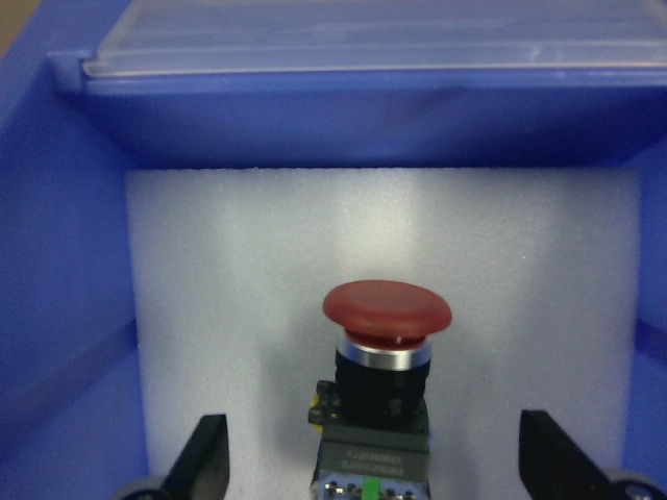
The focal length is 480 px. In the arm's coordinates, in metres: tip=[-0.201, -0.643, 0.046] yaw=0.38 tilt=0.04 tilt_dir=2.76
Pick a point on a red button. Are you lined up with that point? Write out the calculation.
Red button: pixel (386, 311)
Going straight down, the gripper lands at: (371, 424)
Offset right in the image ≈ 0.005 m
Offset up in the image ≈ 0.041 m
Image right, in the arm's axes = (cos(yaw), sin(yaw)) = (cos(0.38), sin(0.38)) = (0.929, 0.371)
Image up, in the arm's axes = (-sin(yaw), cos(yaw)) = (-0.371, 0.929)
Move = offset right × image right + offset up × image up = 0.005 × (0.929, 0.371) + 0.041 × (-0.371, 0.929) = (-0.011, 0.040) m
New position = tip + move = (-0.201, -0.643) + (-0.011, 0.040) = (-0.212, -0.603) m
Length of the move = √((-0.011)² + 0.040²) = 0.041 m
Lined up (within 0.02 m)? 0.041 ≥ 0.02, so no
